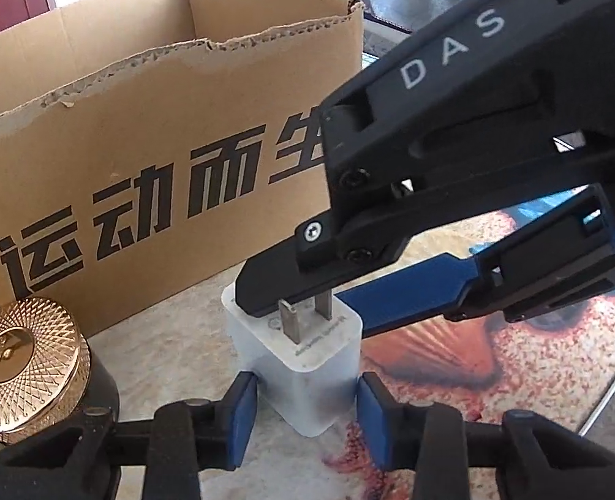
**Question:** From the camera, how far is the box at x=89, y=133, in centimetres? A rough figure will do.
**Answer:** Around 13 centimetres.

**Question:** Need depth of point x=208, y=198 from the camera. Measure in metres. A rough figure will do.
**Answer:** Around 0.18 metres.

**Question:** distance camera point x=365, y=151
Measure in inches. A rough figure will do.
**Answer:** Around 3 inches.

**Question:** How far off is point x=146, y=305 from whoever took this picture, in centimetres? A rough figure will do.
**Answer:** Around 20 centimetres.

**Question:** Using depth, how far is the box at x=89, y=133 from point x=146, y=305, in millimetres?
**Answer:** Around 88 millimetres.

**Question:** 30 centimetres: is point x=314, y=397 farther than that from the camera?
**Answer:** No.

